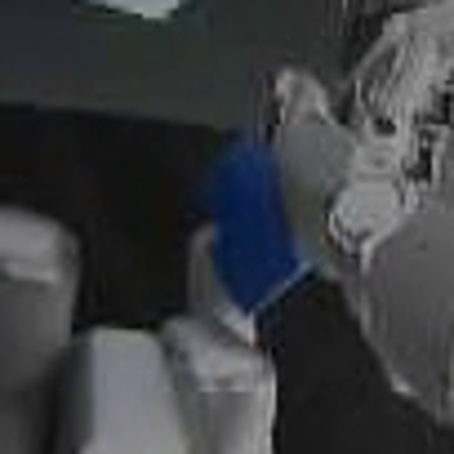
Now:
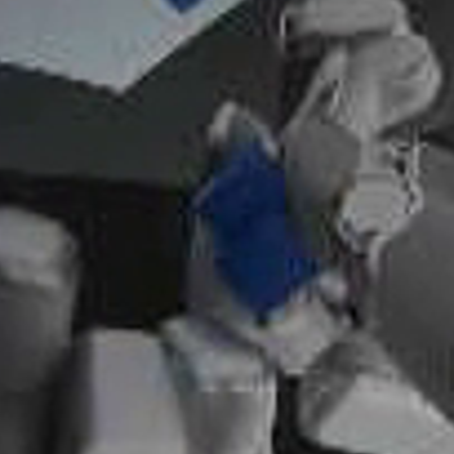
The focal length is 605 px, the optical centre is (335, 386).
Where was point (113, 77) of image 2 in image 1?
out of view
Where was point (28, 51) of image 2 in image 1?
out of view
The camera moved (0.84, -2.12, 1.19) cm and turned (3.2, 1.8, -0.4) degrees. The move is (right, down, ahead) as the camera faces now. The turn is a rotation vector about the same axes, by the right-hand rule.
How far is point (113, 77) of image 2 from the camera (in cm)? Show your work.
Same point in image 1: out of view, so can't triangulate
Depth ≈ 28.6 cm
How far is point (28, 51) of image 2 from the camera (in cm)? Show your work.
Same point in image 1: out of view, so can't triangulate
Depth ≈ 22.9 cm
